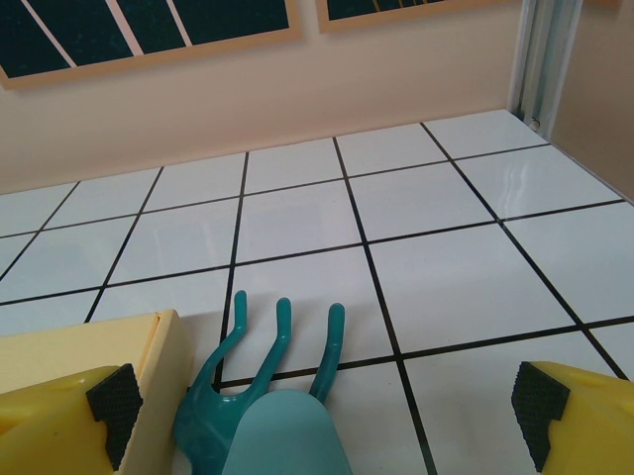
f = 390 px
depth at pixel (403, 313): 23 cm.
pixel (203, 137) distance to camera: 47 cm.
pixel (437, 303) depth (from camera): 24 cm.
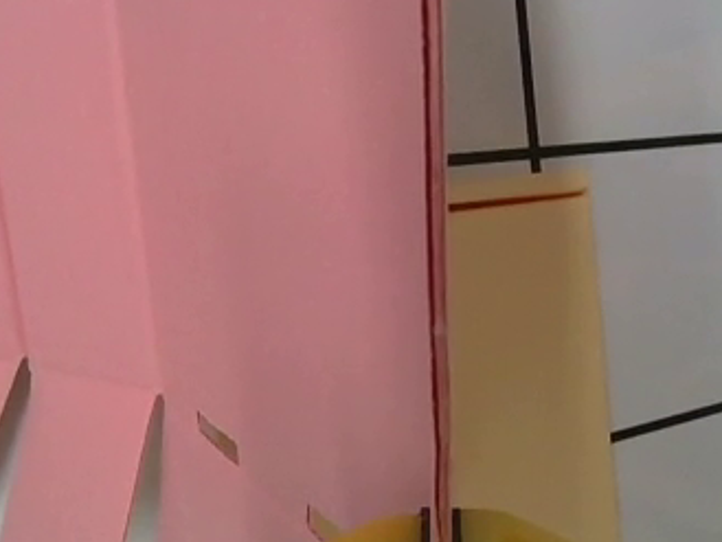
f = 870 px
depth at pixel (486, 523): 9 cm.
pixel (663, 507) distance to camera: 30 cm.
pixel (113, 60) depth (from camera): 19 cm.
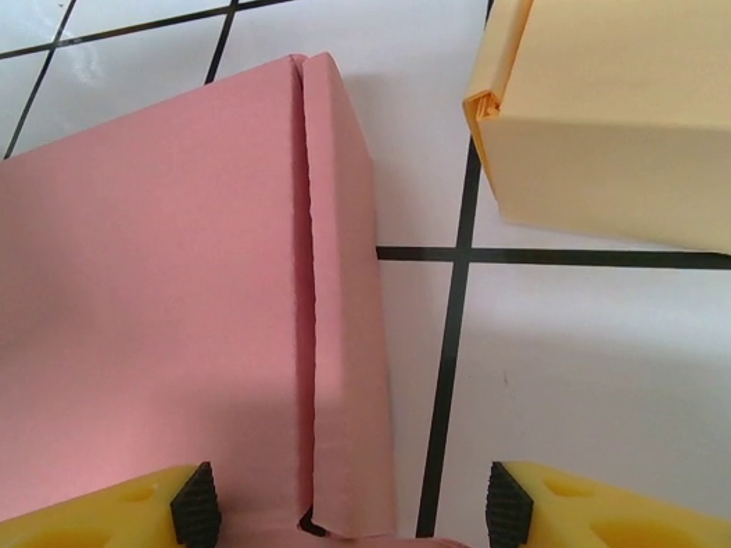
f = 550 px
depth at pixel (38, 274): 13 cm.
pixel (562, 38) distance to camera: 10 cm.
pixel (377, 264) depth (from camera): 14 cm.
